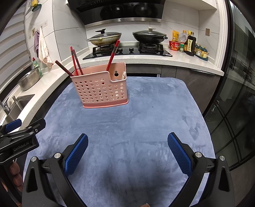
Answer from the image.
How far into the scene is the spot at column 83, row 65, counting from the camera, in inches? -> Roughly 26.2 inches.
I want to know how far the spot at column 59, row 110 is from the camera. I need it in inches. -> Estimated at 14.9 inches.
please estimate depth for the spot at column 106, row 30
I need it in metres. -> The spot at column 106, row 30 sits about 0.910 metres away.
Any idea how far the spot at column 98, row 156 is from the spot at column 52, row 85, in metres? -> Estimated: 0.509 metres.
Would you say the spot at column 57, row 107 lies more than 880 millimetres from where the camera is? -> No.
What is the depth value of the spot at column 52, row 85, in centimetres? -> The depth is 45.5 centimetres.
